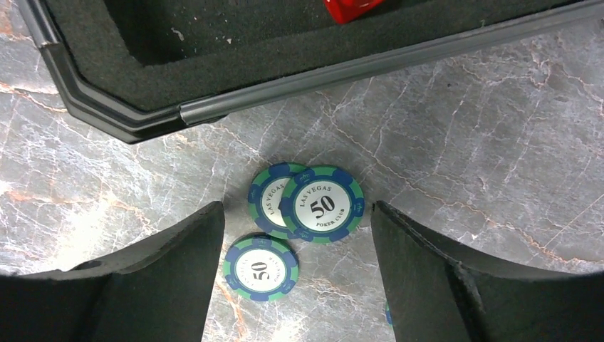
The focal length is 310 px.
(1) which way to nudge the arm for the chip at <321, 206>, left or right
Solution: right
